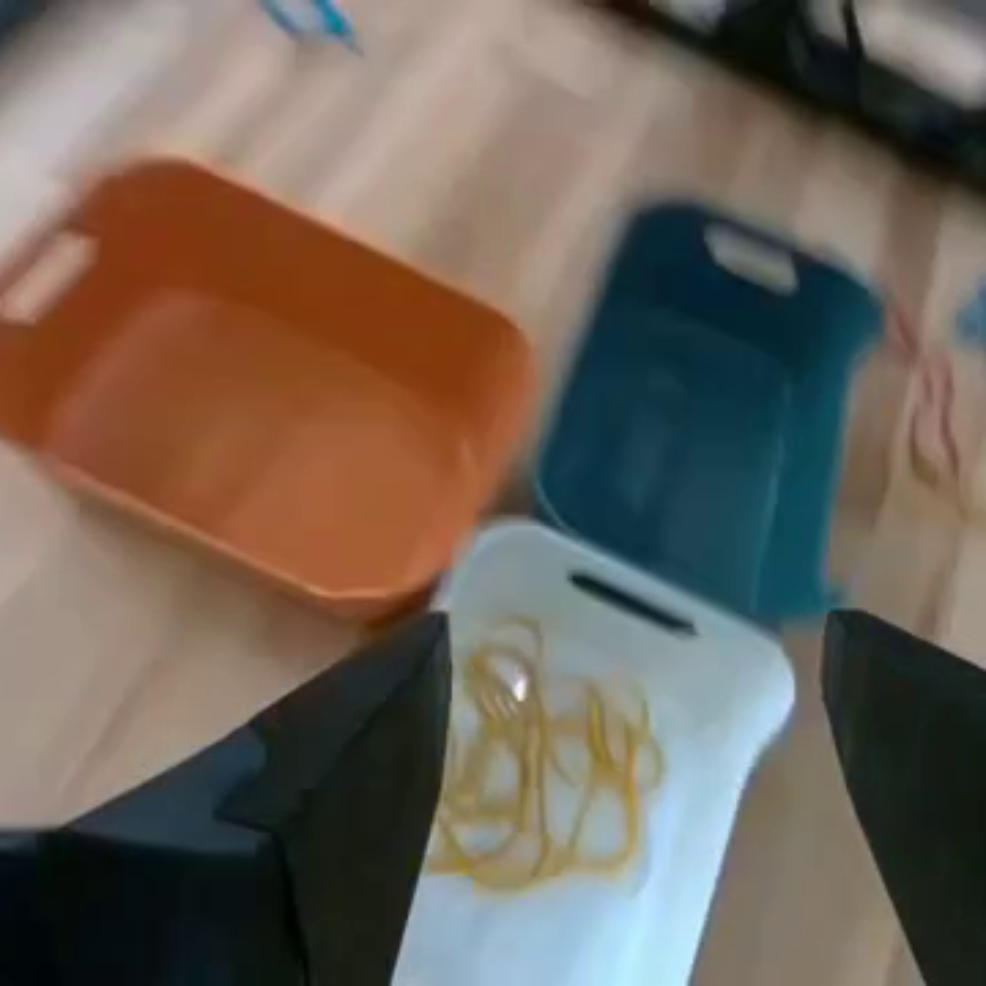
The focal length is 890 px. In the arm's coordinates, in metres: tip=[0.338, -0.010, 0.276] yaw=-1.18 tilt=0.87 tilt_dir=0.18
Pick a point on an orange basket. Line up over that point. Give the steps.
Orange basket: pixel (242, 379)
Spot straight below the gripper: (425, 880)
Error right in the picture ≈ -0.105 m
Error up in the picture ≈ 0.221 m
Picture right, in the arm's axes = (cos(yaw), sin(yaw)) = (cos(-1.18), sin(-1.18)) = (0.381, -0.925)
Picture up, in the arm's axes = (-sin(yaw), cos(yaw)) = (0.925, 0.381)
Move = error right * picture right + error up * picture up = -0.105 * (0.381, -0.925) + 0.221 * (0.925, 0.381) = (0.164, 0.181) m
Target = tip + move = (0.338, -0.010) + (0.164, 0.181) = (0.502, 0.171) m
Distance to move = sqrt(0.164^2 + 0.181^2) = 0.244 m
Lined up before the move (within 0.02 m)? 0.244 >= 0.02, so no
